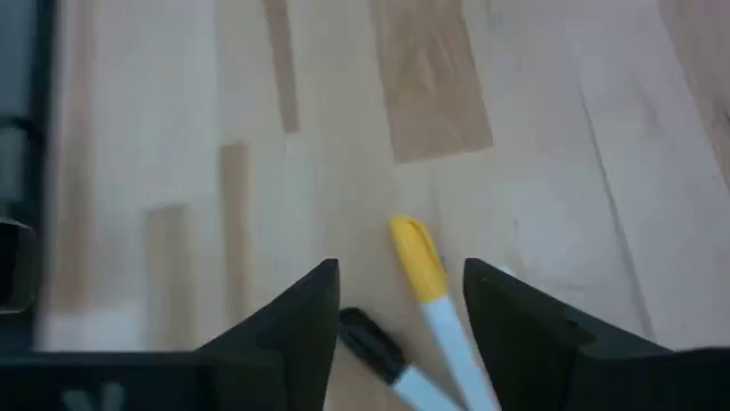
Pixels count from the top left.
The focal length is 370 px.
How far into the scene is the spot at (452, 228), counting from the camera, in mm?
166 millimeters or so.

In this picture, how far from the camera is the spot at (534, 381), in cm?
It's 6.9 centimeters away.

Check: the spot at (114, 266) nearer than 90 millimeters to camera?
No

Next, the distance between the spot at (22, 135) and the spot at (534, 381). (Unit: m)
I get 0.276 meters.

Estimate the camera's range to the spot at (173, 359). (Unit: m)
Roughly 0.035 meters from the viewpoint.

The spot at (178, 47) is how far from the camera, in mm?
Maybe 209 millimeters.

